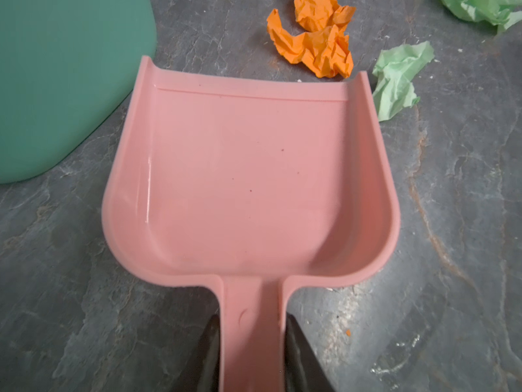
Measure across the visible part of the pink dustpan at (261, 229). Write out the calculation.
Physical size ~ 12.8 cm
Opposite edges: (102, 219), (397, 238)
Apparent size = sqrt((397 - 102)**2 + (238 - 219)**2) = 296 px
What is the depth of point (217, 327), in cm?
7.6
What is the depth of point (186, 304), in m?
0.14
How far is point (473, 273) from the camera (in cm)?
15.8
